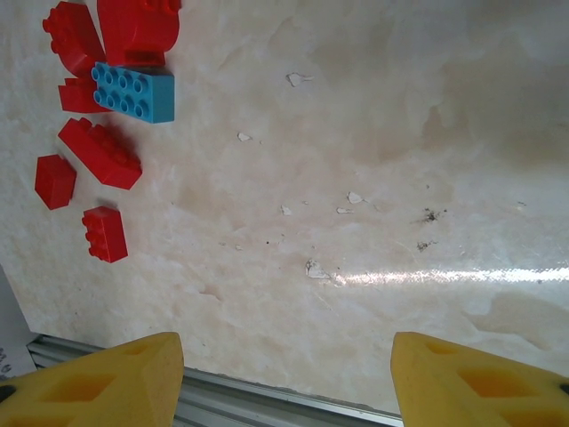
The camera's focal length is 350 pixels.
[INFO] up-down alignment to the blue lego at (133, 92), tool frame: Up by 4.5 cm.
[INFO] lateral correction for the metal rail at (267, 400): Left by 1.5 cm.
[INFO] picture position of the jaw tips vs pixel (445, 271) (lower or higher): Lower.
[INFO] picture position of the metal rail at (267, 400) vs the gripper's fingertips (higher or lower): Lower.
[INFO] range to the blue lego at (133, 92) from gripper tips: 21.7 cm.
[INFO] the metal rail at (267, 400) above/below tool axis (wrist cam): Down by 20.5 cm.
